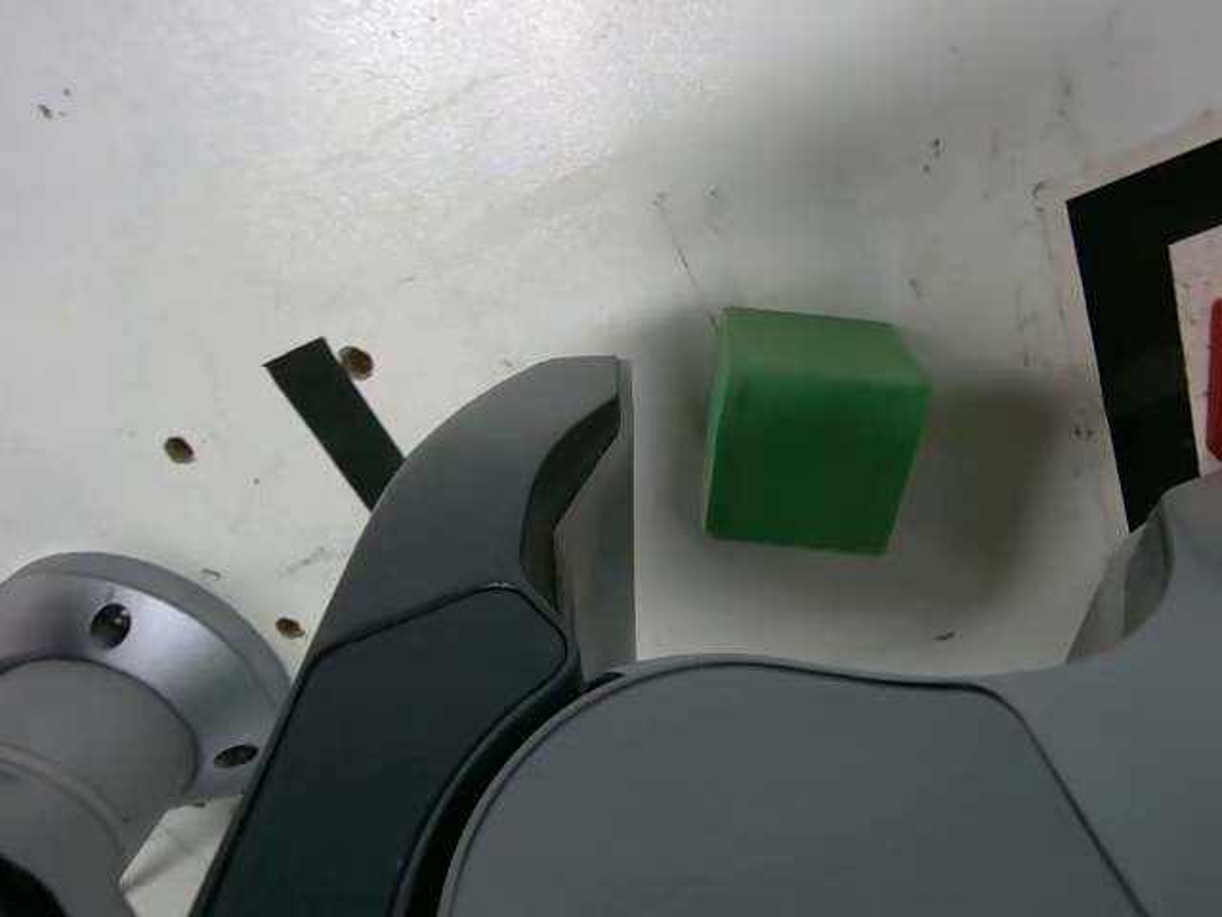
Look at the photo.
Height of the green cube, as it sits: 4 cm
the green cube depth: 15 cm
